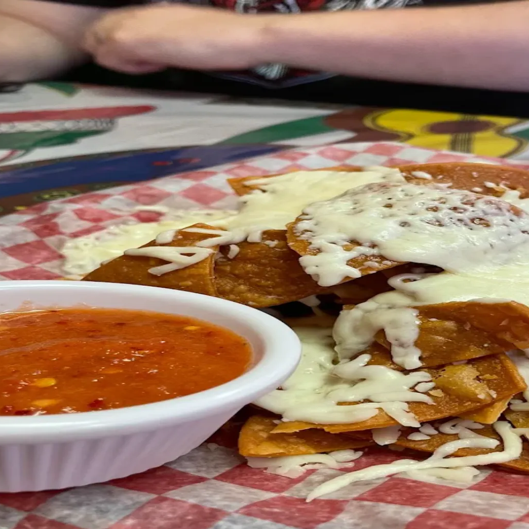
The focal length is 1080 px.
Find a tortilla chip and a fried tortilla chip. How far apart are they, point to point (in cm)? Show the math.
Tortilla chip: pixel (445, 392), depth ≈ 25.1 cm
Fried tortilla chip: pixel (381, 262), depth ≈ 26.4 cm
Difference across the image ≈ 3.4 cm
Depth difference = 26.4 - 25.1 = 1.3 cm
Straight-line distance = sqrt(difference across the image^2 + depth difference^2) = sqrt(3.4^2 + 1.3^2) = 3.6 cm
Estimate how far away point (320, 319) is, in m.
0.290
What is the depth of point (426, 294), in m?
0.260
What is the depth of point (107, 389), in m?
0.220
